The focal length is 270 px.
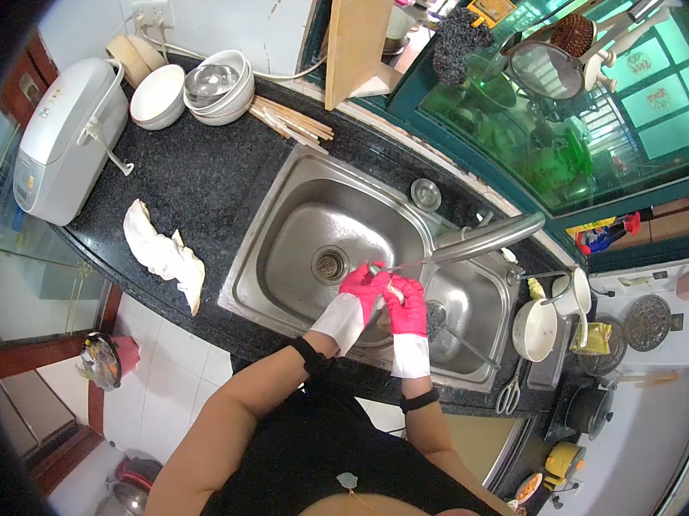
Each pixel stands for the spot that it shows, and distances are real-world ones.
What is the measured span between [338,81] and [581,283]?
0.919 m

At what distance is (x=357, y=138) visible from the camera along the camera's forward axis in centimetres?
56.0

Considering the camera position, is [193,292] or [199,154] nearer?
[193,292]

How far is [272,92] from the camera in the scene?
504 millimetres

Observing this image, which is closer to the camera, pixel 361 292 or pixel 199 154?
pixel 361 292

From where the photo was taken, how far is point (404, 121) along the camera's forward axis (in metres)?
0.505

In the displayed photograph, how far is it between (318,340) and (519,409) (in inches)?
30.30

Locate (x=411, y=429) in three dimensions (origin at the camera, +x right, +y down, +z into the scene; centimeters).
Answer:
(10.8, 29.5, 37.2)

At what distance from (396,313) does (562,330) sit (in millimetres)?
800

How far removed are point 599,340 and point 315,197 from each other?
1105 mm

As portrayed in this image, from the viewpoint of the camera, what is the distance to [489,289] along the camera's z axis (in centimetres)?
87.1

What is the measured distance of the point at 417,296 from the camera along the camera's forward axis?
0.449m

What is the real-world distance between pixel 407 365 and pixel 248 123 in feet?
1.946

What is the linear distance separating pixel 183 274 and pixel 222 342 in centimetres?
14.8

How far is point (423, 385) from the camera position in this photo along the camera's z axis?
39.7cm

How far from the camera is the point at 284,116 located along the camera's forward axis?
52.5 cm

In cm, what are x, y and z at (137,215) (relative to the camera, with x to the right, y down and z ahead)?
(-43.5, -8.6, 42.0)

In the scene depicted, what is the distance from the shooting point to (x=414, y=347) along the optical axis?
0.419 meters

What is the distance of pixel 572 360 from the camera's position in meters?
0.697

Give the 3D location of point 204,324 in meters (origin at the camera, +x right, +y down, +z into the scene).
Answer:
(-0.271, 0.127, 0.447)
